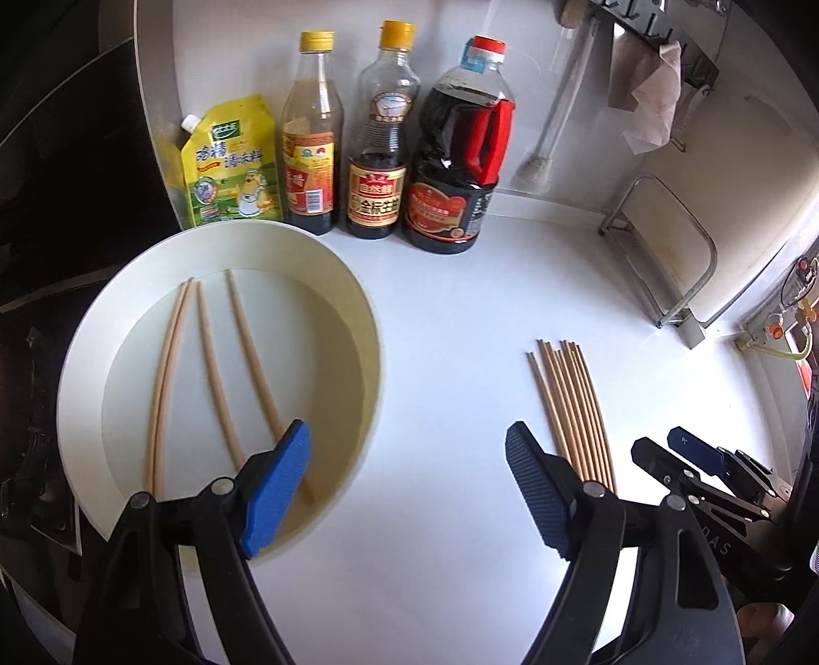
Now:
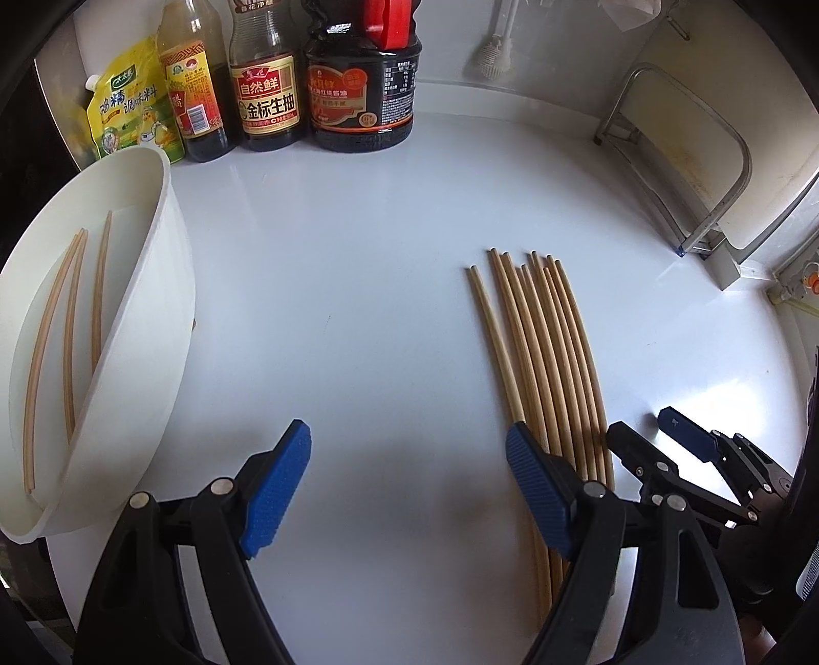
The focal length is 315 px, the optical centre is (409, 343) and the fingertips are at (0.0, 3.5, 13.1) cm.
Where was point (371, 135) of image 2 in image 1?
[456, 243]
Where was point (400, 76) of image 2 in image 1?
[484, 203]
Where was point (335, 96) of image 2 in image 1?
[438, 213]
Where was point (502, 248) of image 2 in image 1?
[546, 339]
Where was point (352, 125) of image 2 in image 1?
[444, 235]
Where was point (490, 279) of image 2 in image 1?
[541, 360]
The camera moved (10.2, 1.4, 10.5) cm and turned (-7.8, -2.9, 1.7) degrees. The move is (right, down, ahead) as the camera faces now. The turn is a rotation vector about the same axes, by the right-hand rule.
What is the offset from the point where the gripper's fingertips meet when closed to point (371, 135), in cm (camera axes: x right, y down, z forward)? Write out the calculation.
Match in image 1: (456, 243)
Lens distortion: too large to triangulate
Depth ≈ 22.9 cm
Right of the camera ≈ -3.2 cm
Down from the camera ≈ -18.1 cm
From the fingertips = (right, down, depth) - fingertips = (-3.2, -18.1, 22.9) - (0.0, 3.5, 13.1) = (-3.2, -21.6, 9.8) cm
Between the fingers? no
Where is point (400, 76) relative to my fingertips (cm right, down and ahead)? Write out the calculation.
Match in image 1: (484, 203)
Lens distortion: too large to triangulate
Depth ≈ 18.3 cm
Right of the camera ≈ -0.7 cm
Down from the camera ≈ -21.3 cm
From the fingertips = (right, down, depth) - fingertips = (-0.7, -21.3, 18.3) - (0.0, 3.5, 13.1) = (-0.7, -24.8, 5.2) cm
Between the fingers? no
